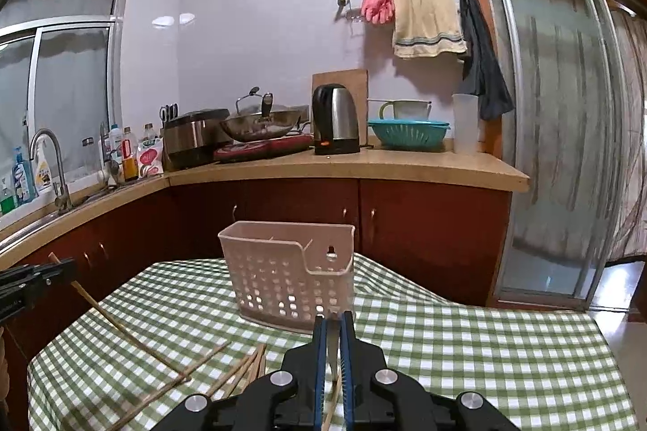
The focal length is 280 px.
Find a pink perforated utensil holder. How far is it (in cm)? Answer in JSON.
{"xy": [290, 272], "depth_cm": 35.0}
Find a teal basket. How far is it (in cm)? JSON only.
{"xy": [405, 134], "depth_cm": 82.0}
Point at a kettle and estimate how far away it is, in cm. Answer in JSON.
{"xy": [333, 104], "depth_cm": 73.6}
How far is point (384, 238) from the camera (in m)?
0.700
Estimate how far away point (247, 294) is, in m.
0.400
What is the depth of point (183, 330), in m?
0.400
